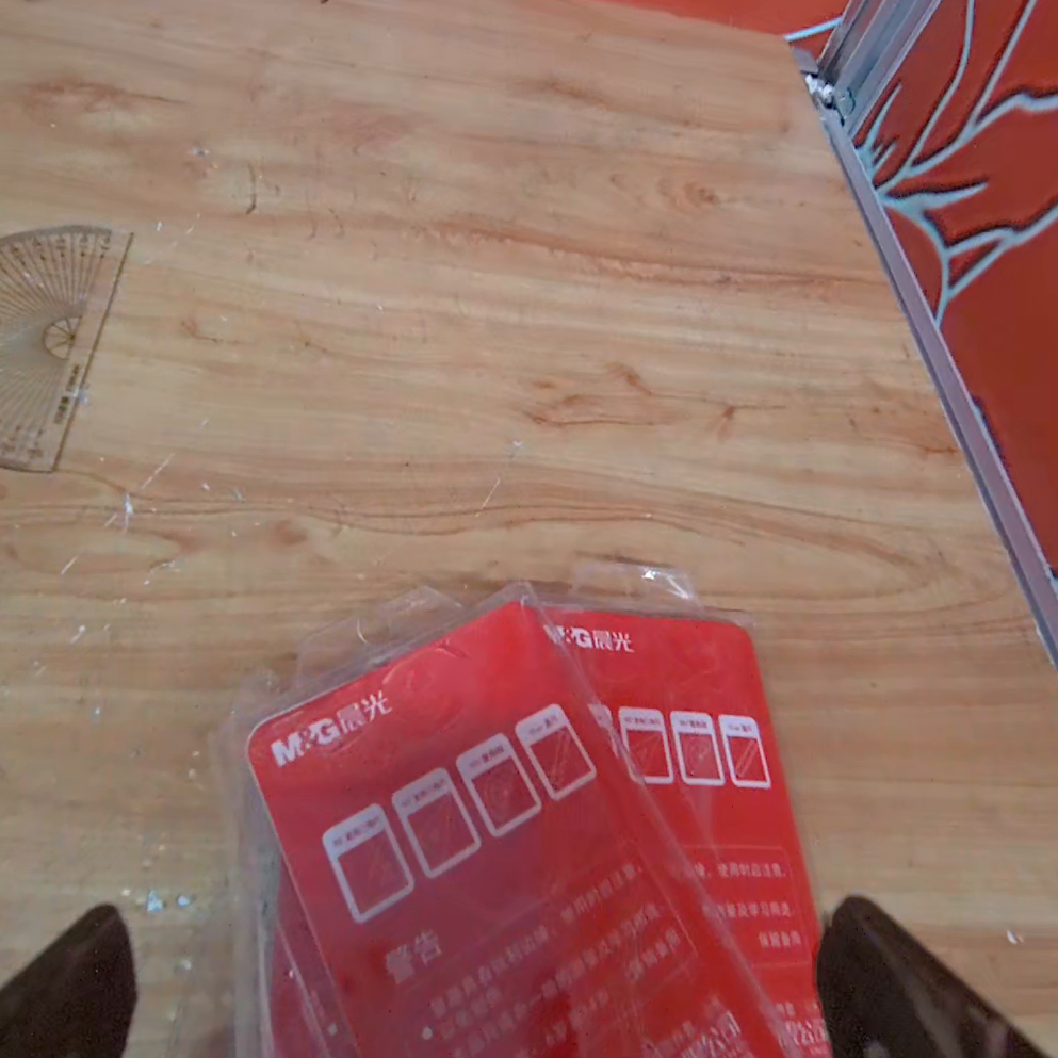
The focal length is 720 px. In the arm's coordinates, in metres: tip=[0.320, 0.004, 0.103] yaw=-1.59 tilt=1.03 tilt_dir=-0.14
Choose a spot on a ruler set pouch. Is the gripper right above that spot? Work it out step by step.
Ruler set pouch: pixel (486, 758)
Spot straight below the gripper: (421, 965)
Gap right in the image ≈ 0.013 m
Gap up in the image ≈ 0.041 m
Image right, in the arm's axes = (cos(yaw), sin(yaw)) = (cos(-1.59), sin(-1.59)) = (-0.019, -1.000)
Image up, in the arm's axes = (-sin(yaw), cos(yaw)) = (1.000, -0.019)
Move = gap right * image right + gap up * image up = 0.013 * (-0.019, -1.000) + 0.041 * (1.000, -0.019) = (0.041, -0.014) m
New position = tip + move = (0.320, 0.004) + (0.041, -0.014) = (0.361, -0.010) m
Length of the move = sqrt(0.041^2 + (-0.014)^2) = 0.043 m
Lined up (within 0.02 m)? 0.043 >= 0.02, so no
